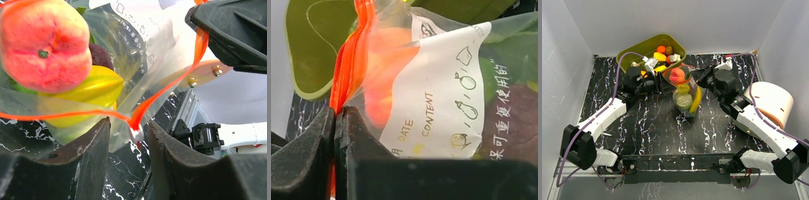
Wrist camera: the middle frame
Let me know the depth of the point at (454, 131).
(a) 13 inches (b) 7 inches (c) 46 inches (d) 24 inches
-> b
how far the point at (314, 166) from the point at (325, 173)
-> 1 inch
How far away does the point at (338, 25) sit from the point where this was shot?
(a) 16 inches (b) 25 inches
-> b
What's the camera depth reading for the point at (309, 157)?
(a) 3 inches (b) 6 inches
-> a
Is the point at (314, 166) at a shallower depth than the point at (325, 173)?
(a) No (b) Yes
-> b
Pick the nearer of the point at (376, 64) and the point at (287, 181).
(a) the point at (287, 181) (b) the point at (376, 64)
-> a
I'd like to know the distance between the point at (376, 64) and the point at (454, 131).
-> 2 inches
